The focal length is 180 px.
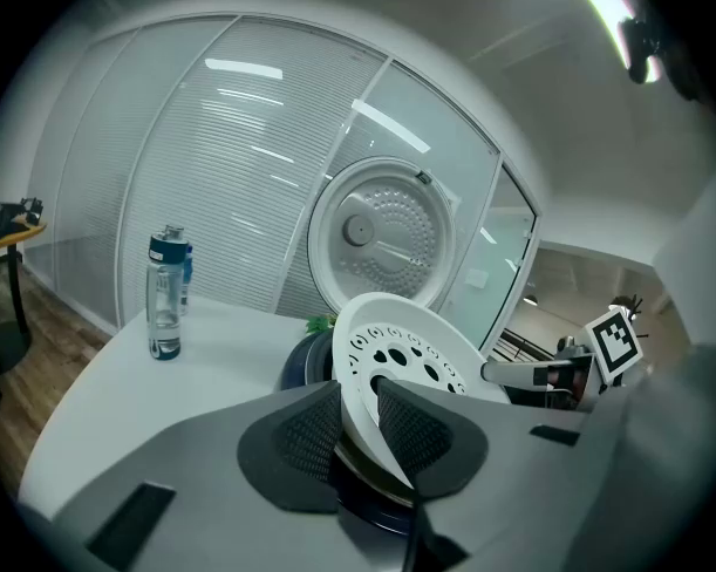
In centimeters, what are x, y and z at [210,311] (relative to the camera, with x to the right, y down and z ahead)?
(-46.8, 7.6, 46.7)

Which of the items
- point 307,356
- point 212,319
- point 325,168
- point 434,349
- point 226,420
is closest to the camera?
point 226,420

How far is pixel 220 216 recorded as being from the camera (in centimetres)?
73.3

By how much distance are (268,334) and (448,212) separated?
563mm

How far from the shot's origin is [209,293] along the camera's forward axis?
0.807 metres

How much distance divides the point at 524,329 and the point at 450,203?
4.488 m

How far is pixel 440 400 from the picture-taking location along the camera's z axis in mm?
73

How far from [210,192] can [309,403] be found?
42.29 inches

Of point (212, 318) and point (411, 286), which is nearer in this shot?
point (411, 286)

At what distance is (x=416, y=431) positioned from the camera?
2.68 inches

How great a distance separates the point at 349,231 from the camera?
233 millimetres

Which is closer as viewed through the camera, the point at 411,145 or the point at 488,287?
the point at 411,145

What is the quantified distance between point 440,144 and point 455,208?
0.433 m

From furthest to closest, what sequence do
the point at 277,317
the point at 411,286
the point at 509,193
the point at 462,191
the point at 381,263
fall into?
the point at 509,193 → the point at 462,191 → the point at 277,317 → the point at 411,286 → the point at 381,263

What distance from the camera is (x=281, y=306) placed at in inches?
37.39

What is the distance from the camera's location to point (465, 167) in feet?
3.295

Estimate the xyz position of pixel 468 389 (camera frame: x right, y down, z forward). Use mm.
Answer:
(141, 132, 185)

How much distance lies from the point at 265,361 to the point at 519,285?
2.245 meters

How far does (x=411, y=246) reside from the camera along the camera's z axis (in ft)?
0.953

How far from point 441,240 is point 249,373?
488 mm

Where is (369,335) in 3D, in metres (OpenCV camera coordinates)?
(0.011, 0.048, 0.167)

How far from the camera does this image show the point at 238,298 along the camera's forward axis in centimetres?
86.4

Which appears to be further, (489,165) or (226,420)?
(489,165)
